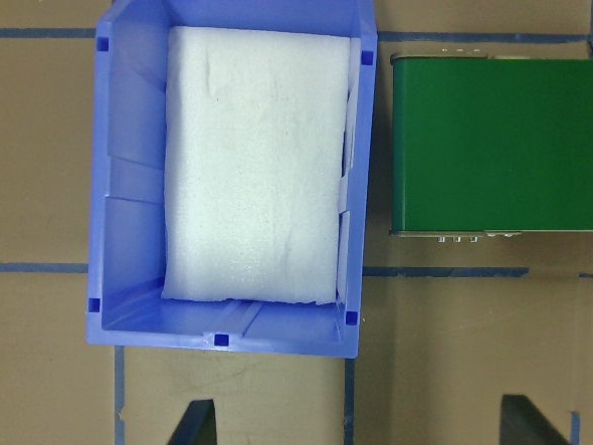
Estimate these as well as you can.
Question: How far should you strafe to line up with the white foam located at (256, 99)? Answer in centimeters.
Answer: left: 7.3 cm

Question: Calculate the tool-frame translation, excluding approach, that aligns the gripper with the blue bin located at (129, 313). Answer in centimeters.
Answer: left: 16.9 cm; down: 2.6 cm

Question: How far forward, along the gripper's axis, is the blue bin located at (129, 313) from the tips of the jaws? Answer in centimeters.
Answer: roughly 21.8 cm

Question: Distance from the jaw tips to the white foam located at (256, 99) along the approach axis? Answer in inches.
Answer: roughly 11.8 in

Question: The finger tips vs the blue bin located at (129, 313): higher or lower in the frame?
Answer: lower

